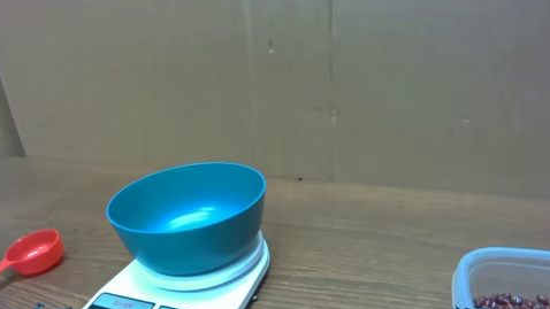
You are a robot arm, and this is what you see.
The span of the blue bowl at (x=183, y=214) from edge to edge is 13.8 centimeters.
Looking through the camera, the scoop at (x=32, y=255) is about 45.6 centimeters away.
